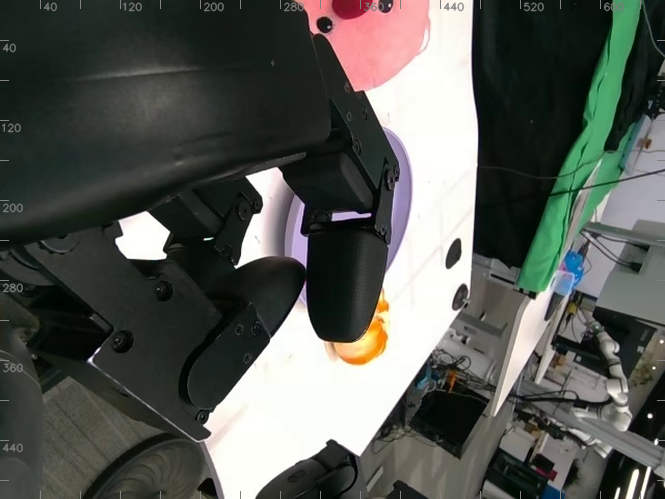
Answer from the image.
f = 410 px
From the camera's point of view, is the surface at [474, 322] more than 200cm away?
no

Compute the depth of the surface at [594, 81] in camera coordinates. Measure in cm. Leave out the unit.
75.9

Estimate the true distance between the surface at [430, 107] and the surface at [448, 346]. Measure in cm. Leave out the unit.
222.0

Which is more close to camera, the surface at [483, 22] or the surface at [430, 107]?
surface at [430, 107]

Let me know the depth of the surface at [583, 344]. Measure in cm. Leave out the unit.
235.4

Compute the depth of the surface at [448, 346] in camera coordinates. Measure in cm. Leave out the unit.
251.2

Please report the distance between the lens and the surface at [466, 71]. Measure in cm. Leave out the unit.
54.5

